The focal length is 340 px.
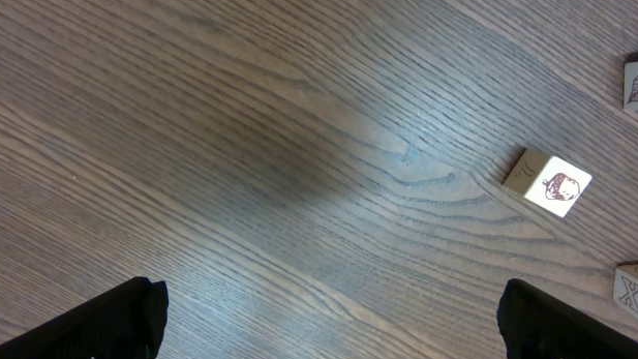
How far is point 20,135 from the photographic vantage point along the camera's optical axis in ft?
0.770

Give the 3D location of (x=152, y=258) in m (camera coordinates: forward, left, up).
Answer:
(0.255, 0.127, -0.060)

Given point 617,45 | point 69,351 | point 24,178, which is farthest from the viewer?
point 24,178

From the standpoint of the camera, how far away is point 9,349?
0.059 meters

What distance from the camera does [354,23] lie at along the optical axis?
21.4 cm

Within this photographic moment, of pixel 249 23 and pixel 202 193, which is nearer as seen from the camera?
pixel 249 23

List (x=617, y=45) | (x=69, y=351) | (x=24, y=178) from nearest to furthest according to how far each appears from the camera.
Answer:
(x=69, y=351) → (x=617, y=45) → (x=24, y=178)

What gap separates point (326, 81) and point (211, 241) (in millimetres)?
143

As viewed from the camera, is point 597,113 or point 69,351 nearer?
point 69,351

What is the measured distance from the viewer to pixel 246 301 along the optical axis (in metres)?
0.263

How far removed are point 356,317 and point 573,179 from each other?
0.178m

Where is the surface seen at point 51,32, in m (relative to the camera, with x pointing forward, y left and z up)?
(0.219, 0.176, 0.096)

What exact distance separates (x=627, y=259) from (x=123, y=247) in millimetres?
381

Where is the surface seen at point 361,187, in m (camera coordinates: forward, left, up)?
(0.240, -0.030, -0.006)

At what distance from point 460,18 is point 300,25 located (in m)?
0.103

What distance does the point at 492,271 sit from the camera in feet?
0.832

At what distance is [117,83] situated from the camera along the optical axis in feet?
0.740

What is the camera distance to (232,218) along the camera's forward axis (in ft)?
0.809

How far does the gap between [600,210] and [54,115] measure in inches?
15.52

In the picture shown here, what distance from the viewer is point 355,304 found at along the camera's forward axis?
26.2cm

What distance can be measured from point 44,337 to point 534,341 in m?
0.104

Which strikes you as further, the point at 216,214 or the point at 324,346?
the point at 324,346

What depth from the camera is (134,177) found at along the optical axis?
24.0 centimetres
